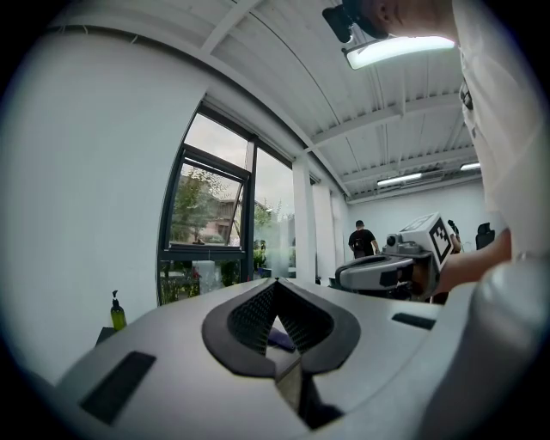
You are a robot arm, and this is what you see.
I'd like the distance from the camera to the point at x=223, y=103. 1.05 meters.
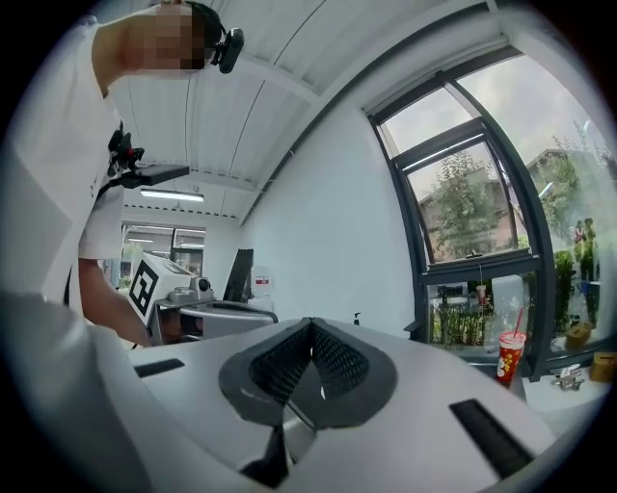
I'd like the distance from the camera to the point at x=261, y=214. 2.50 meters.
